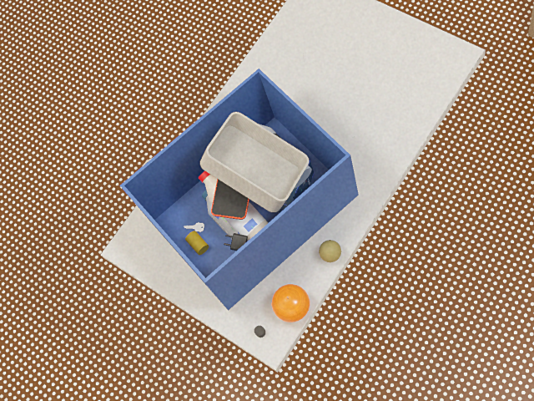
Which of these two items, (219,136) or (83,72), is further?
(83,72)

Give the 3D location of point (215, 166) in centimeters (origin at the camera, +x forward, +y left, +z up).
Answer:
(178.7, 10.6, 7.0)

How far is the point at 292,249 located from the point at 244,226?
13.7cm

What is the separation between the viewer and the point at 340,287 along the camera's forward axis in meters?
2.777

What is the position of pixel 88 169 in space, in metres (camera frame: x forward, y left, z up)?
(3.101, 0.637, 0.112)

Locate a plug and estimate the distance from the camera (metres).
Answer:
(237, 241), 1.884 metres

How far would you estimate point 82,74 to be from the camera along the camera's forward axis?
3.259 m

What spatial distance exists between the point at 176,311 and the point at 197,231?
86.8cm

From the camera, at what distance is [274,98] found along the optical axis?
6.452 feet

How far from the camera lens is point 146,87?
10.461ft

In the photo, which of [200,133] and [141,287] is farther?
[141,287]

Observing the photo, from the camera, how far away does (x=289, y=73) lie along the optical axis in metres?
2.156

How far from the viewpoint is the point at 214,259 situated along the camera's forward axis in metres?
2.003

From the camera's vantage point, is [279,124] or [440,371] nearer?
[279,124]

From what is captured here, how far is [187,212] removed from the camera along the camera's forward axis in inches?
81.08

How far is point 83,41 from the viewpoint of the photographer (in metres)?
3.315

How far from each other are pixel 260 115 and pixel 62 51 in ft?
4.970

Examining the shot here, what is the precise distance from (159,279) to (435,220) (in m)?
1.131

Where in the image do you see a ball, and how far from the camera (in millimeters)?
(329, 251), 1913 millimeters
